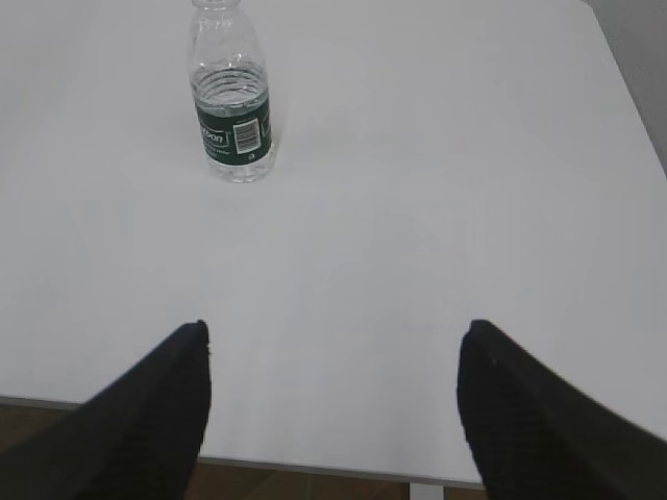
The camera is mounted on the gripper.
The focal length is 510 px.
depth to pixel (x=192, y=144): 48.1 centimeters
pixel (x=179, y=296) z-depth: 37.9 centimeters
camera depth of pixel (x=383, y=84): 54.7 centimeters
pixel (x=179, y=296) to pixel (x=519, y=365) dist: 32.3 centimeters
